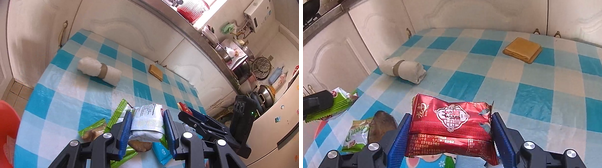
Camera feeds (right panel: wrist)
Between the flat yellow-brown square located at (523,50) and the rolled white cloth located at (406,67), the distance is 0.213 m.
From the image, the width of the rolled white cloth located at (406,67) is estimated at 0.034 m.
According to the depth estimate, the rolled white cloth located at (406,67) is 0.255 m from the camera.
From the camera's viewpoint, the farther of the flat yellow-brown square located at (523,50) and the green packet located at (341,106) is the flat yellow-brown square.
